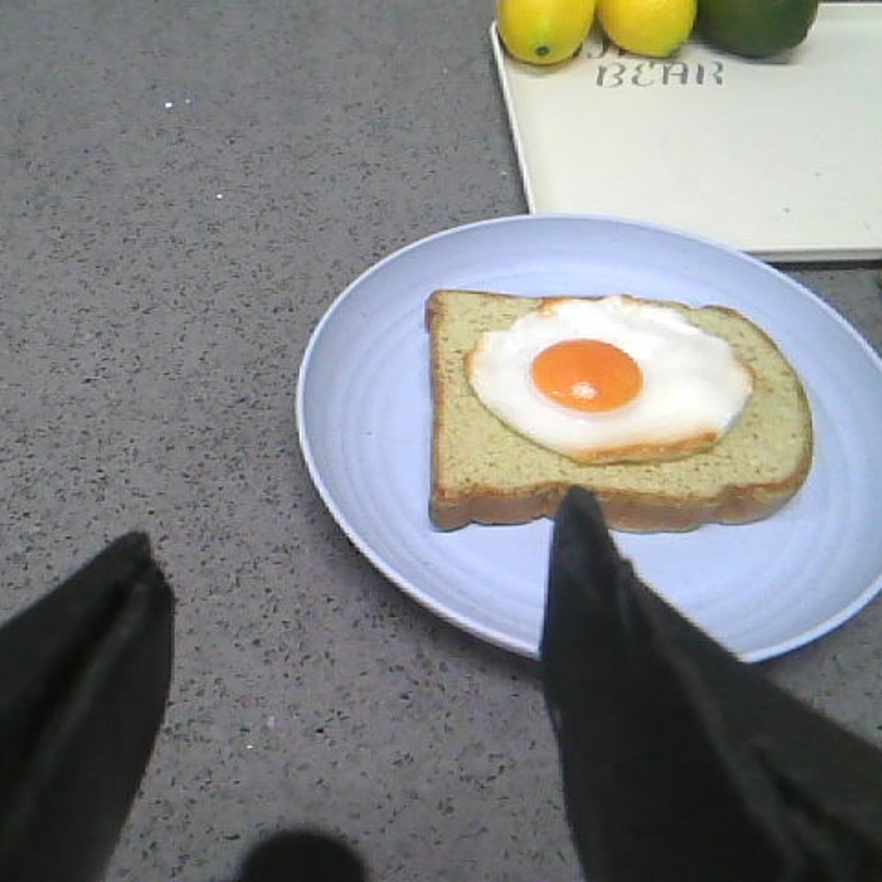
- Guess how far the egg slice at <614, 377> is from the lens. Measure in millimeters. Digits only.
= 342
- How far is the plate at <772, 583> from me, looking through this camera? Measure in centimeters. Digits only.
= 31.5
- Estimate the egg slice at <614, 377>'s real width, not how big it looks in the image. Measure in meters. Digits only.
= 0.107
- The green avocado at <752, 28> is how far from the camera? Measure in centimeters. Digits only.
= 55.3
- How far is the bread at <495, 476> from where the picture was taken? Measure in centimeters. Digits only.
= 32.6
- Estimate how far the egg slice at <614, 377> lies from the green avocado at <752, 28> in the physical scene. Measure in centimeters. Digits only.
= 33.4
